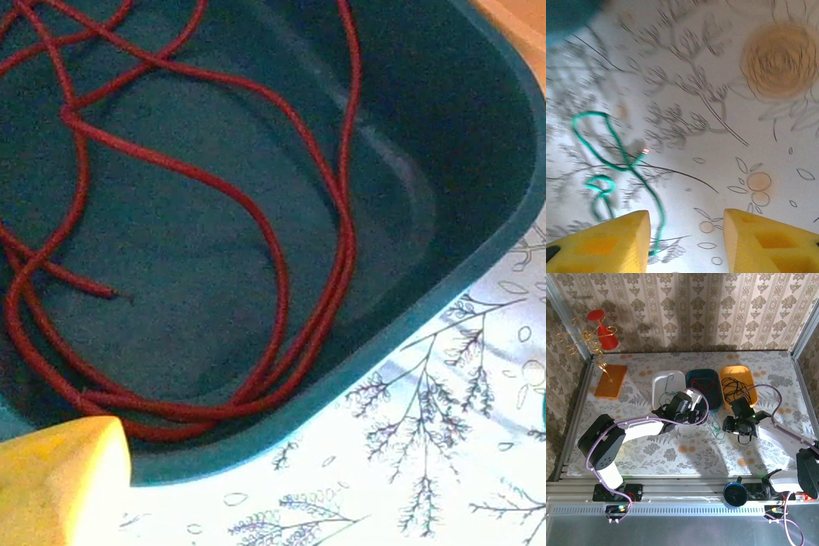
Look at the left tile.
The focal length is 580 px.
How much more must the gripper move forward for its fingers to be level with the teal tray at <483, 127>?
10.5 centimetres.
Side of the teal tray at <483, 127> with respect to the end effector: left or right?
Right.
